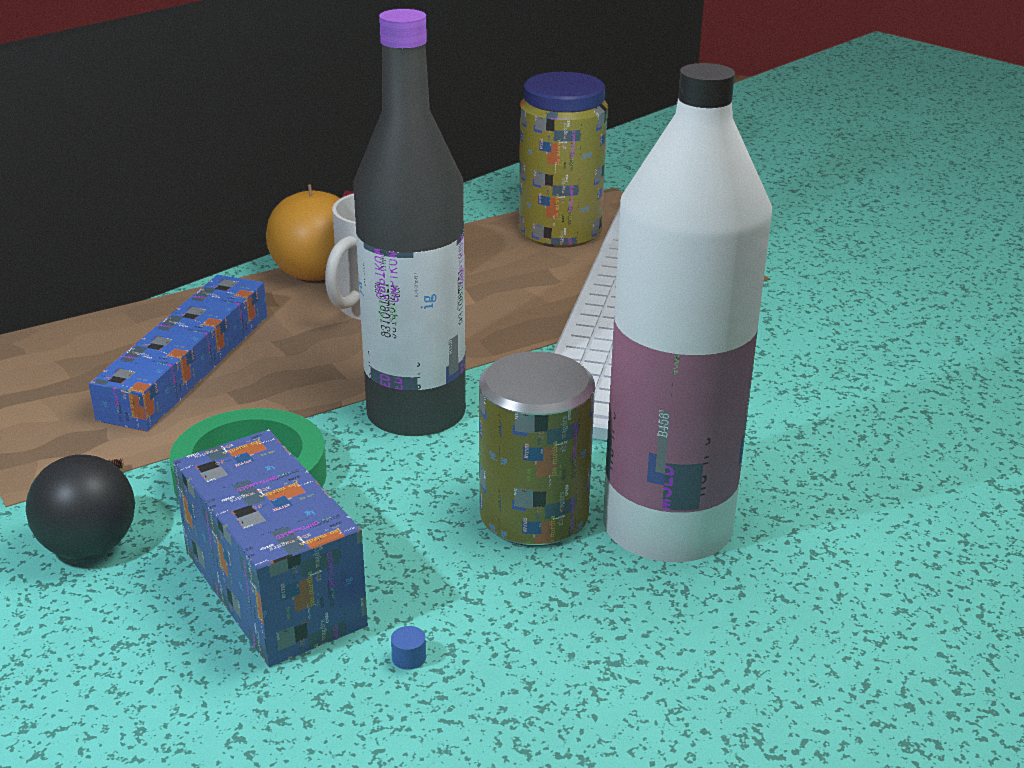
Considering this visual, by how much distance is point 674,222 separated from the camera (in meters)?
0.734

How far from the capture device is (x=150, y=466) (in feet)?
3.081

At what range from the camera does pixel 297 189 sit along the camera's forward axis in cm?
164.4

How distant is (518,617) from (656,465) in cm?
12.7

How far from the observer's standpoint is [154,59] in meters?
1.433

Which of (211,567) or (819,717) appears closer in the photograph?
(819,717)

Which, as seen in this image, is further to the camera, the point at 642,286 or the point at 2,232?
the point at 2,232

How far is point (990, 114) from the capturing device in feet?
5.207

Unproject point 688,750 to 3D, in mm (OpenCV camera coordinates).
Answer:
(96, 199, 714)

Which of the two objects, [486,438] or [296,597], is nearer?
[296,597]

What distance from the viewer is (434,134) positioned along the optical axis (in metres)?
0.882

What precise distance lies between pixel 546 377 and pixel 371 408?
0.194 m

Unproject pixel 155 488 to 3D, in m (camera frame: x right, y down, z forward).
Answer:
(-0.249, 0.073, 0.916)

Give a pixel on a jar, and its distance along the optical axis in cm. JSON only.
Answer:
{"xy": [562, 158], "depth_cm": 120.1}

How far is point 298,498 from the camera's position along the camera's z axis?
2.567 ft

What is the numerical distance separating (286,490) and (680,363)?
0.811 ft

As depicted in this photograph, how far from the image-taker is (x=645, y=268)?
0.756 metres

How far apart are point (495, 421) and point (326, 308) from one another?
0.367 metres
